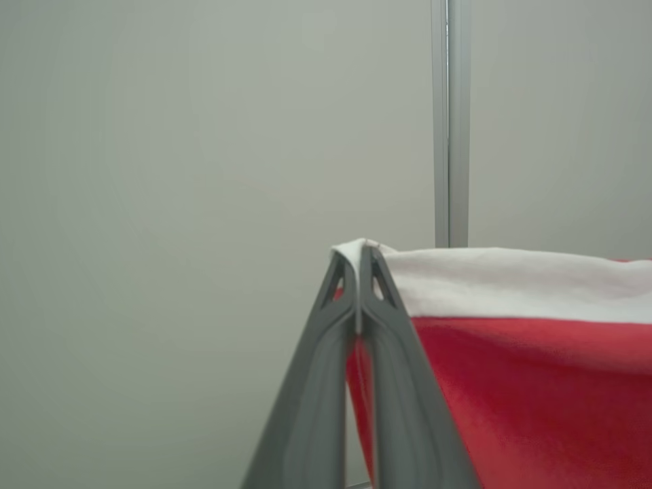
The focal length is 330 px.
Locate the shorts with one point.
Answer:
[612,381]

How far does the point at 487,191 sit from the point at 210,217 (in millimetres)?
496

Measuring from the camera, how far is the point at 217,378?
0.64 m

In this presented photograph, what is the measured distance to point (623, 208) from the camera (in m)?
0.57

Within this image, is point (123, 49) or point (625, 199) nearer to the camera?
point (123, 49)

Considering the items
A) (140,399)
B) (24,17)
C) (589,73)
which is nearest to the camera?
(24,17)

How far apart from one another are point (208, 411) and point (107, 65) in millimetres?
587

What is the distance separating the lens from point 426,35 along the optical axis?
53.4 cm

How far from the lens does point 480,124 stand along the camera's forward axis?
0.55 metres

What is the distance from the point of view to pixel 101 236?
1.784 ft

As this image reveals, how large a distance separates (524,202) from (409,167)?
0.24 m

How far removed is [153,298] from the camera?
0.60m

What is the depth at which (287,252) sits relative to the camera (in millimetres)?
599

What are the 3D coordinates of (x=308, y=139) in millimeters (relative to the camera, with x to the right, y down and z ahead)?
(-29, -175, 559)

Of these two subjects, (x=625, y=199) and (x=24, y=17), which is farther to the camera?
(x=625, y=199)

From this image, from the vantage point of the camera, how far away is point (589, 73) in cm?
52.3

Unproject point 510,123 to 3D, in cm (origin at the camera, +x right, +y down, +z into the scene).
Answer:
(33.2, -21.8, 56.0)

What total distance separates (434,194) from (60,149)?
57.6 centimetres
